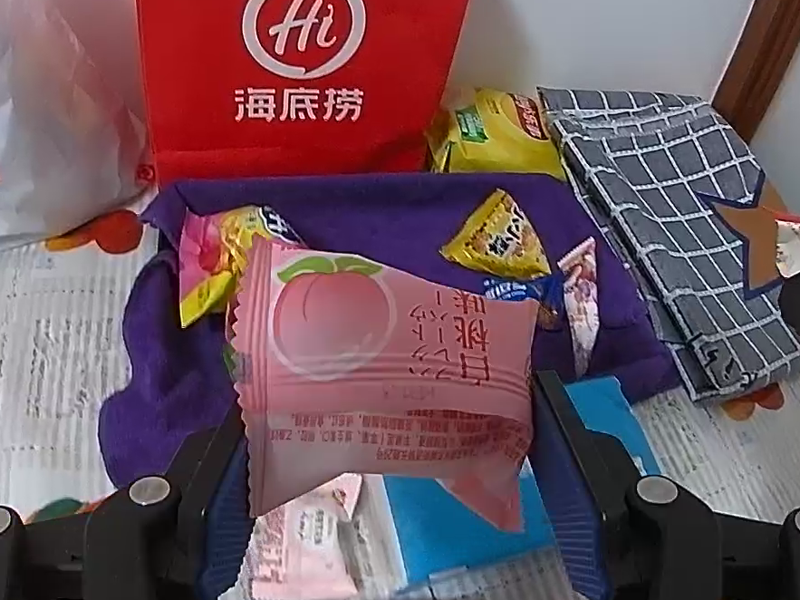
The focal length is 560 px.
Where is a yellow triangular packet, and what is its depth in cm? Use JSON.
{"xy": [498, 242], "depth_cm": 40.5}
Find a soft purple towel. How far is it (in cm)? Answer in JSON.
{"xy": [403, 215], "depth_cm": 44.8}
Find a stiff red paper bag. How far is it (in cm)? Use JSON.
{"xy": [313, 11], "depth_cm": 34.6}
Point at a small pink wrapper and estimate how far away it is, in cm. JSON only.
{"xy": [303, 546], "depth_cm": 24.9}
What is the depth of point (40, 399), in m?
0.284
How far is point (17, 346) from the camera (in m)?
0.303
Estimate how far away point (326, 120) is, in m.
0.409
